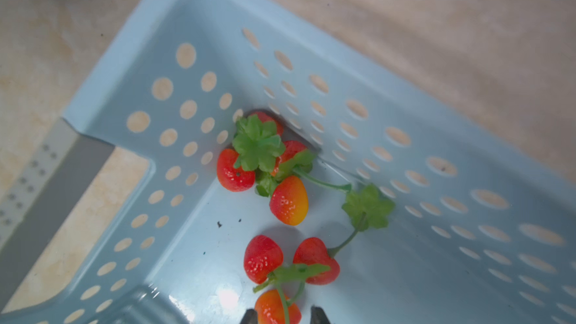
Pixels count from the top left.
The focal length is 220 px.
Input: How far up or down in the gripper frame must the TCP shift to be aligned with the green leaf at 257,144 (inches)? No need to be exact.
Output: 2 in up.
Input: left or right for the green leaf at 257,144
Output: Left.
Input: Which of the strawberry at 236,179 and the light blue perforated basket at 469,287 is closer to the fingertips of the robot arm?
Output: The strawberry.
Input: Along the approach direction, how far must the gripper still advance to reach the green leaf at 257,144 (inches)? No need to be exact.
Output: Approx. 2 in.
